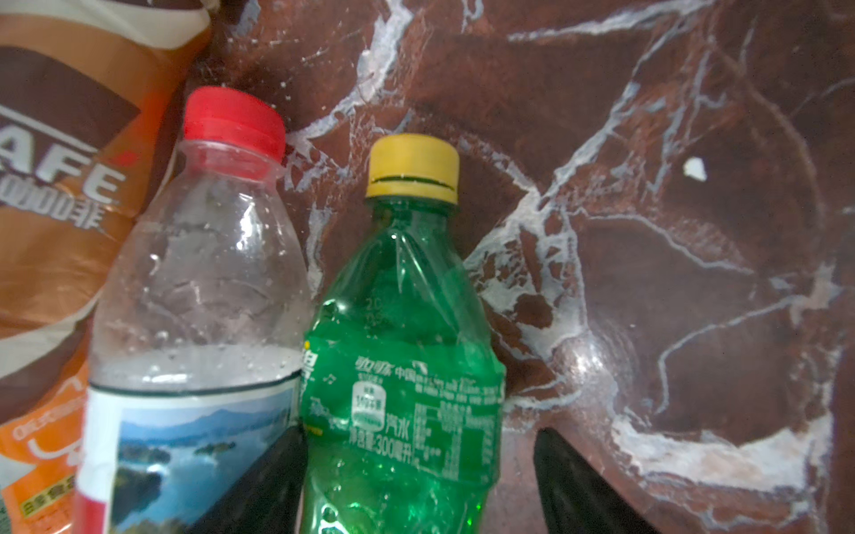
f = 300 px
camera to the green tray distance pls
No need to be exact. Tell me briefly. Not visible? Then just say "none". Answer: none
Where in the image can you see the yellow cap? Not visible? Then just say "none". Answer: (x=413, y=168)
